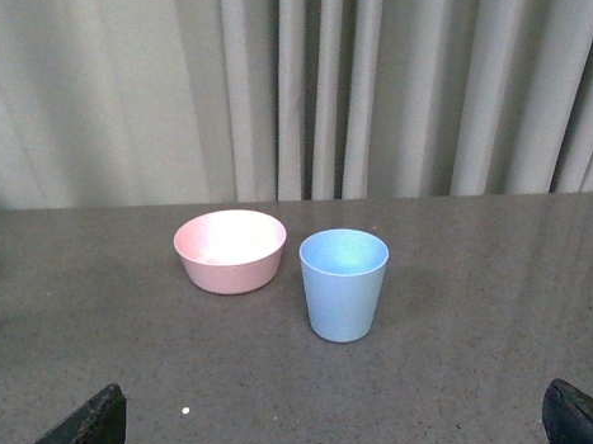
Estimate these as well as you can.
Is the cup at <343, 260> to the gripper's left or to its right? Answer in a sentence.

The cup at <343, 260> lies to the gripper's right.

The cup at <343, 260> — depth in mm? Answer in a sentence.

From the look of it, the cup at <343, 260> is 470 mm from the camera.

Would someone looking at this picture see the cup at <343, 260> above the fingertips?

Yes.

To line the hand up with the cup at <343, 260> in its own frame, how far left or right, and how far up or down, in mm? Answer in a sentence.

To center the cup at <343, 260> on the tool axis, the gripper moves 39 mm right and 148 mm down.

